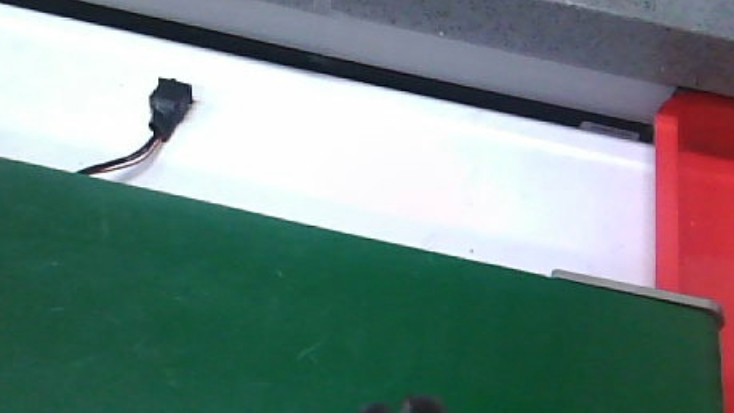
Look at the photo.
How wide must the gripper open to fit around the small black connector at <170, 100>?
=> Roughly 2.3 centimetres.
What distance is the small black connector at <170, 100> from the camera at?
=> Roughly 47.9 centimetres.
